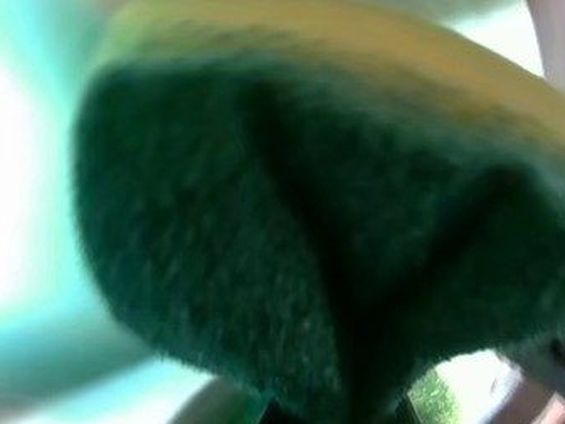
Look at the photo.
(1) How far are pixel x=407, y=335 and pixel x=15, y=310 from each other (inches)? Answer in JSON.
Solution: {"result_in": 2.4}
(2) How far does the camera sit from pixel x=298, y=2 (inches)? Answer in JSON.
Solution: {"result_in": 3.7}
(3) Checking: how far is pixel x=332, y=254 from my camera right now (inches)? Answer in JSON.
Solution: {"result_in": 3.5}
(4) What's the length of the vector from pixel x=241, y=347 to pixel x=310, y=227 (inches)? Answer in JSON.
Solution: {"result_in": 0.9}
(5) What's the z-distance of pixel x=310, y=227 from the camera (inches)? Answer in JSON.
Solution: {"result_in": 3.5}
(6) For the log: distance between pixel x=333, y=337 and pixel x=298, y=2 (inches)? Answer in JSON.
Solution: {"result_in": 2.2}
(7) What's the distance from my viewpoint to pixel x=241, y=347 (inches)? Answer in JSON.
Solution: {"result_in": 3.6}
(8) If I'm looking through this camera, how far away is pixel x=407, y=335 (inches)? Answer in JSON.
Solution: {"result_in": 3.5}
